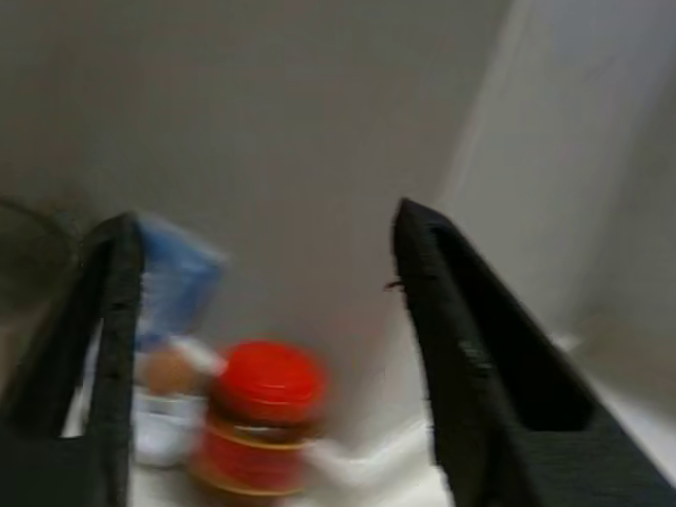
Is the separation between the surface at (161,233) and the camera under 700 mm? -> yes
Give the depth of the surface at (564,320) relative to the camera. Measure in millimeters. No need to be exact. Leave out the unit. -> 788
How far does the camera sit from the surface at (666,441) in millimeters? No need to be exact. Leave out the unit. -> 747
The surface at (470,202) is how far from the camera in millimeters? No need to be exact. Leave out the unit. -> 444
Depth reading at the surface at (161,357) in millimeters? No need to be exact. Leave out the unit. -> 485
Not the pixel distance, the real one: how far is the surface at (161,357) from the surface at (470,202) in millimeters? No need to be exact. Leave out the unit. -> 239
